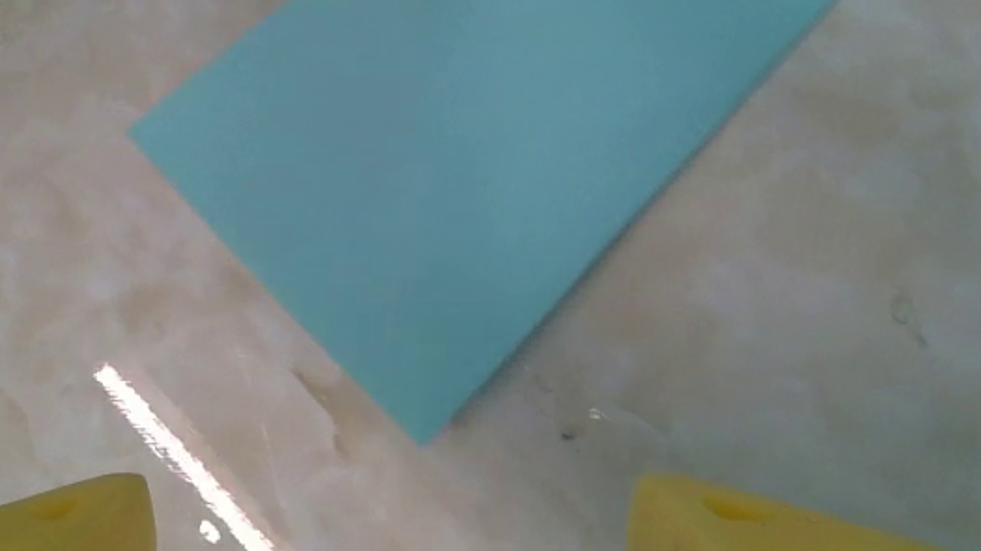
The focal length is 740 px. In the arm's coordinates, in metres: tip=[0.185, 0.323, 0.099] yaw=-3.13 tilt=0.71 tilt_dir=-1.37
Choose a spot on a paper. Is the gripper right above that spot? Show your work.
Paper: pixel (421, 148)
Going straight down, the gripper lands at: (449, 462)
Offset right in the picture ≈ -0.003 m
Offset up in the picture ≈ 0.074 m
Picture right, in the arm's axes = (cos(yaw), sin(yaw)) = (cos(-3.13), sin(-3.13)) = (-1.000, -0.012)
Picture up, in the arm's axes = (-sin(yaw), cos(yaw)) = (0.012, -1.000)
Move = offset right × picture right + offset up × picture up = -0.003 × (-1.000, -0.012) + 0.074 × (0.012, -1.000) = (0.004, -0.074) m
Goal = tip + move = (0.185, 0.323) + (0.004, -0.074) = (0.189, 0.249) m
Length of the move = √(0.004² + (-0.074)²) = 0.074 m
Lined up (within 0.02 m)? 0.074 ≥ 0.02, so no
